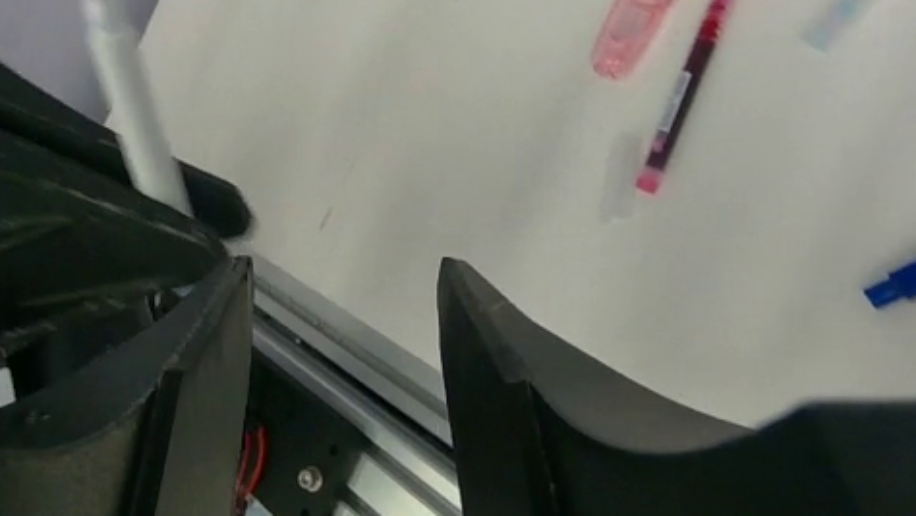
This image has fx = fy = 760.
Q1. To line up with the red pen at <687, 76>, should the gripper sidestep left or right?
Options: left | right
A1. right

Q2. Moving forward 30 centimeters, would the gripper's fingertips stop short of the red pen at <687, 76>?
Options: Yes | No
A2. No

